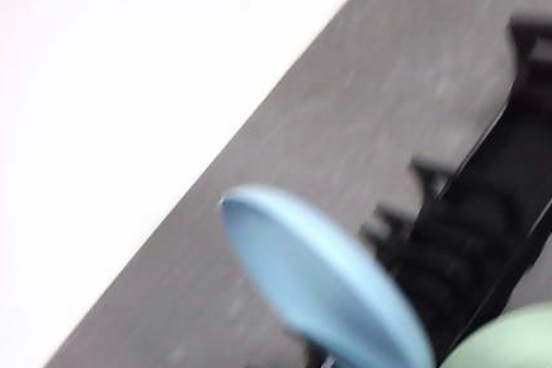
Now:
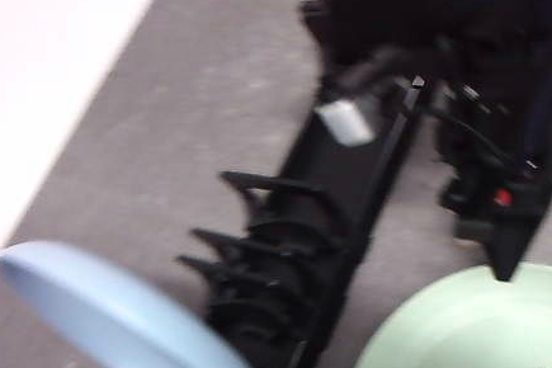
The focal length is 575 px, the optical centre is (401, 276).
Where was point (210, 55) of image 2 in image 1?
[401, 52]
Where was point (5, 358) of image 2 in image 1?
[176, 290]
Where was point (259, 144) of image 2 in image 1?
[440, 141]
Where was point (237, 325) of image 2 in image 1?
hidden
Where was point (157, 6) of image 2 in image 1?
[357, 1]
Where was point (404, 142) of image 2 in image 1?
out of view
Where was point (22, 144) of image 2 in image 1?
[221, 106]
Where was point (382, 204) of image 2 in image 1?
out of view
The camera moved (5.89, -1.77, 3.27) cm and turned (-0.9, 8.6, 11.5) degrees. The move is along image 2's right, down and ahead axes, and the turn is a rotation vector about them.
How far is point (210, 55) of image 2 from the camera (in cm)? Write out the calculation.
Match in image 1: (401, 52)
Lens distortion: small
Without the rotation = (401, 52) rotated by (0.9, -8.6, -11.5) degrees = (267, 51)
Disparity in x = 267 - 210 = 57 px
Pixels from centre = 267 - 401 = -134 px
Depth = (focal length · move right - pixels from centre · move ahead) / disparity = (575 · 5.89 - (-134) · 3.27) / 57 = (3386.75 - (-438.18)) / 57 = 3824.93 / 57 = 67.1 cm
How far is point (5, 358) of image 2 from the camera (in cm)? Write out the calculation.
Match in image 1: (176, 290)
Lens distortion: small
Without the rotation = (176, 290) rotated by (0.9, -8.6, -11.5) degrees = (77, 339)
Disparity in x = 77 - 5 = 72 px
Pixels from centre = 77 - 401 = -324 px
Depth = (focal length · move right - pixels from centre · move ahead) / disparity = (575 · 5.89 - (-324) · 3.27) / 72 = (3386.75 - (-1059.48)) / 72 = 4446.23 / 72 = 61.8 cm
